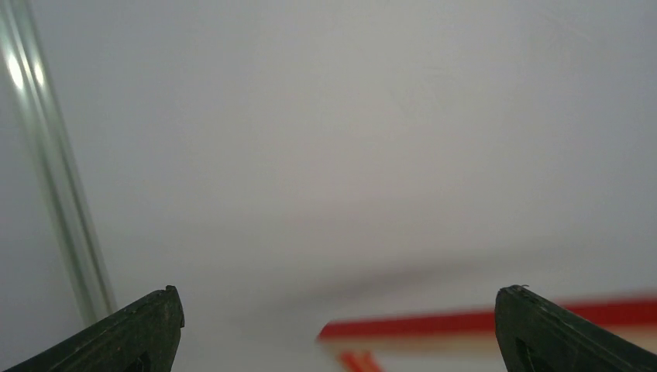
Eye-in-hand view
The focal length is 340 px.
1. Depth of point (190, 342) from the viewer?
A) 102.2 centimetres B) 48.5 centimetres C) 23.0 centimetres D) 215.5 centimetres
B
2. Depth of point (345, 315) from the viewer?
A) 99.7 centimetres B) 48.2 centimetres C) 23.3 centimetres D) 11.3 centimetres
B
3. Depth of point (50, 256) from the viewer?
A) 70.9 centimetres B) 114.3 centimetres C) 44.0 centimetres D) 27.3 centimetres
C
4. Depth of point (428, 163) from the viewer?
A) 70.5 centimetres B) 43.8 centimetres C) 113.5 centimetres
B
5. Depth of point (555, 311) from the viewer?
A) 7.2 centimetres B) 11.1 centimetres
A
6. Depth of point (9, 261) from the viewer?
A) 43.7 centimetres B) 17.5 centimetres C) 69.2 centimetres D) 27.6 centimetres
A
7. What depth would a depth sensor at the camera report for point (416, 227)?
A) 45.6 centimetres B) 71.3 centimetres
A
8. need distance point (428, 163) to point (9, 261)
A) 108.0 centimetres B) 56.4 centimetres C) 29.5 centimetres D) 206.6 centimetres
B
